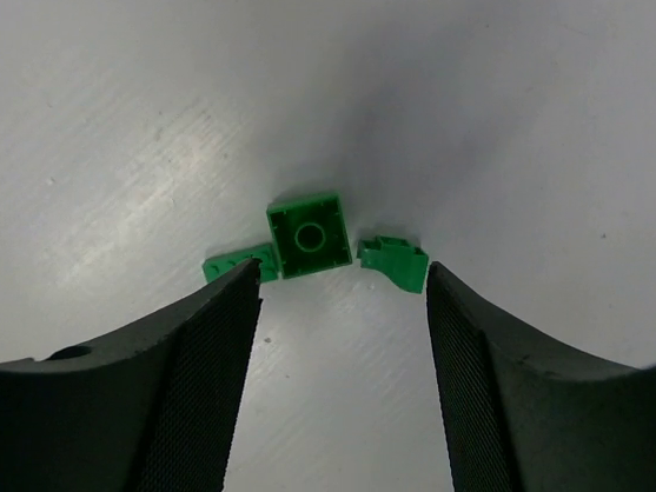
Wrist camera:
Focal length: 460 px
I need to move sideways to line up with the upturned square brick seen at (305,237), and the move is 18 mm left.
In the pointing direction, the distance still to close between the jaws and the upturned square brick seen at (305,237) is 39 mm.
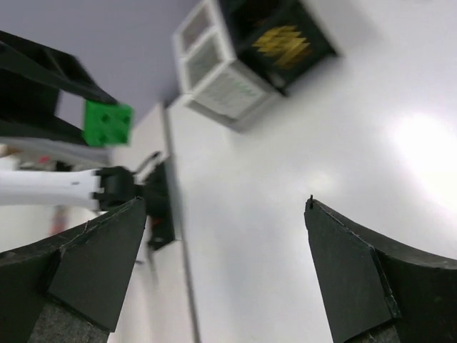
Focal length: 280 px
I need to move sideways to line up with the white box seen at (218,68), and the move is 21 mm left.
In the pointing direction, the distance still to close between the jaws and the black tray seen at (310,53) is 339 mm.
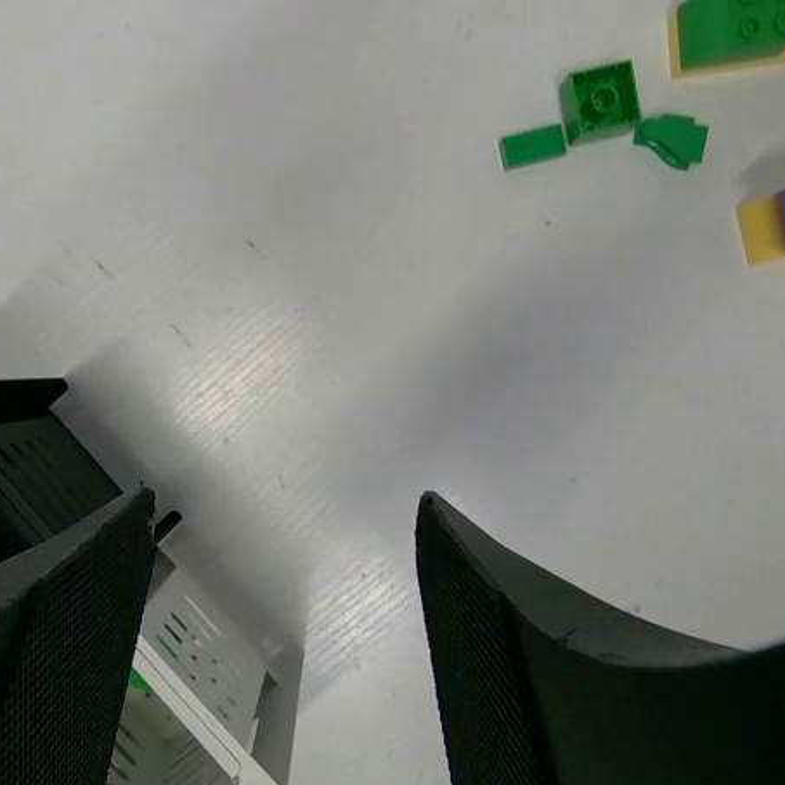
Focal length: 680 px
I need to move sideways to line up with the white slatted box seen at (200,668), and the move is 44 mm left.
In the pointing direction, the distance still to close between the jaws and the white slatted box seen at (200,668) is 26 mm.
